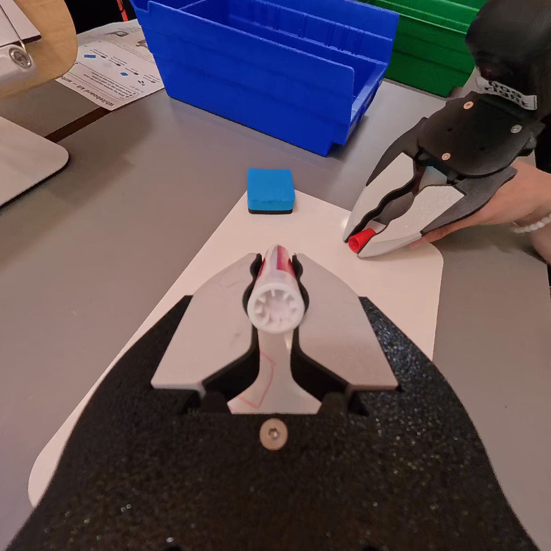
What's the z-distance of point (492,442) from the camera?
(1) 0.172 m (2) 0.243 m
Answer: 1
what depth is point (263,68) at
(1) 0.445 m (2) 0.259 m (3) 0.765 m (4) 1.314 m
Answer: 2
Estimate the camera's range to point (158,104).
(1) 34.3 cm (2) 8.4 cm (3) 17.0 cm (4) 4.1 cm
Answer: 1
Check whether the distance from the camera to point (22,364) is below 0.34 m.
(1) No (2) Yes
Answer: 2
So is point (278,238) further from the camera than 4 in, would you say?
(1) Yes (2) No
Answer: 1
